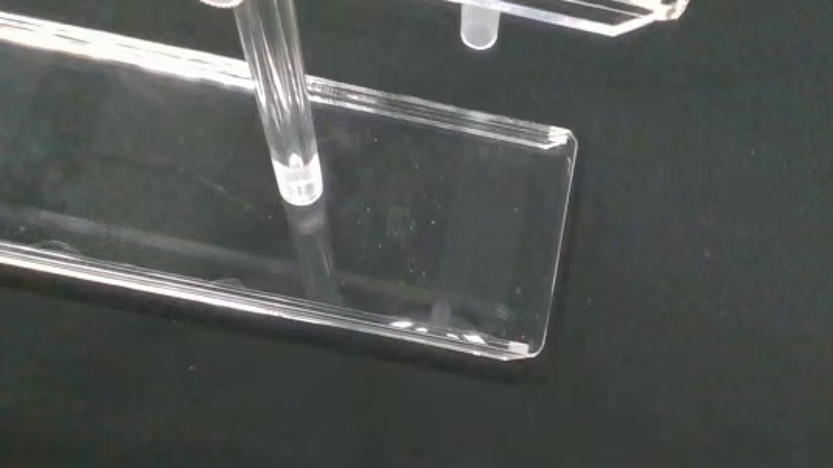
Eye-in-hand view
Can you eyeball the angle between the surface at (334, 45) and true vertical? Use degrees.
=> 90
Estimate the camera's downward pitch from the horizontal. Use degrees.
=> 65
